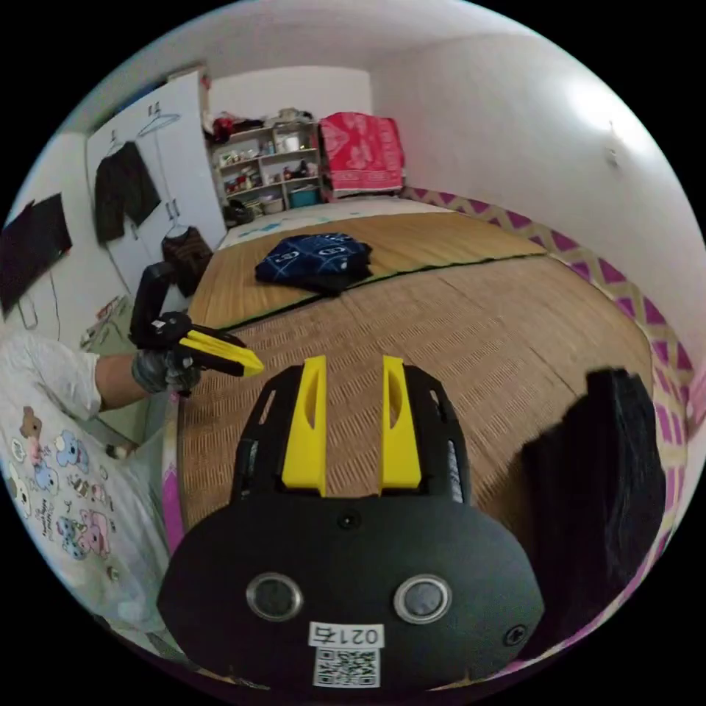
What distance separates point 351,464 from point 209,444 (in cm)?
24.4

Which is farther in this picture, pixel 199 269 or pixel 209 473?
pixel 199 269

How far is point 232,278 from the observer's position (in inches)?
28.22

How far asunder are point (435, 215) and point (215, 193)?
198.1cm

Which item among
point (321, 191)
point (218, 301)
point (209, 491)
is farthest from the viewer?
point (321, 191)

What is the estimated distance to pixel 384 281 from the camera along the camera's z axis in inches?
23.71

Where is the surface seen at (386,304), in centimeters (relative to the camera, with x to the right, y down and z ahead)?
(8.2, -13.7, 51.9)

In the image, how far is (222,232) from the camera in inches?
62.27

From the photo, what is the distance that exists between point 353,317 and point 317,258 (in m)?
0.27

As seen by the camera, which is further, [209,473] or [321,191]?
[321,191]

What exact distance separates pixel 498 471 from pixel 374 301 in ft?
1.50

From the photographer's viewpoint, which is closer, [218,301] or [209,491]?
[209,491]

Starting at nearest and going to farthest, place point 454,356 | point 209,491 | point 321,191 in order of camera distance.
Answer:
1. point 209,491
2. point 454,356
3. point 321,191

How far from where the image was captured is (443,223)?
3.746 ft

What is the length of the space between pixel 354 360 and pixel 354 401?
9.0cm

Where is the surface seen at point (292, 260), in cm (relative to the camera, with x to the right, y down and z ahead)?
(-20.4, -32.1, 62.4)

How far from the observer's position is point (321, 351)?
419 mm

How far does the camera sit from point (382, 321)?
475 mm

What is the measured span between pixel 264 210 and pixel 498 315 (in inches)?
103.17

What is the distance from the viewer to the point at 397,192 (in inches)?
80.77

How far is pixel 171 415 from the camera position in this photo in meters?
0.32

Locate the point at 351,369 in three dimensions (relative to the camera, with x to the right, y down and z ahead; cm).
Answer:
(-0.4, 2.0, 38.4)

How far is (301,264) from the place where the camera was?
0.61 m
